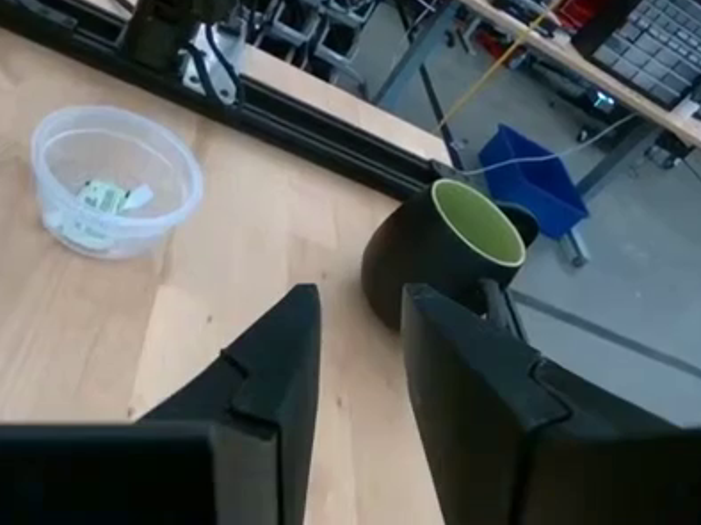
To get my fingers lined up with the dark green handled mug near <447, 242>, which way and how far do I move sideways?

right 89 millimetres

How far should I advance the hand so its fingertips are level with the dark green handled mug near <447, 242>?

about 265 millimetres

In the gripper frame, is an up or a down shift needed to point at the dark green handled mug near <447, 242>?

down

